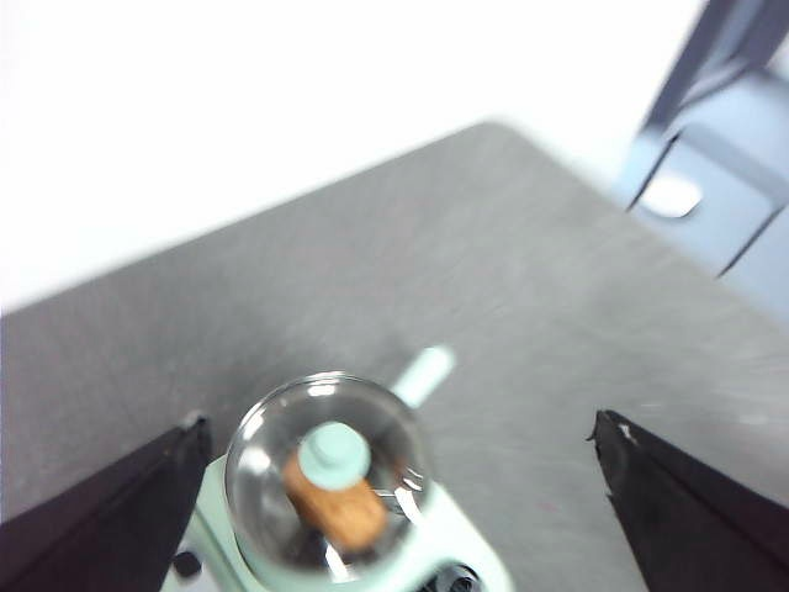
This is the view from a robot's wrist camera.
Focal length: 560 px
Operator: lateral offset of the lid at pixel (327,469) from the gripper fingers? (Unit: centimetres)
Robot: left: 5.5 centimetres
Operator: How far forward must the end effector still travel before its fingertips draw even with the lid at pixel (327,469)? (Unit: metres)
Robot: 0.222 metres
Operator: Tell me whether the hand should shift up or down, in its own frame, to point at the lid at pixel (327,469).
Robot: down
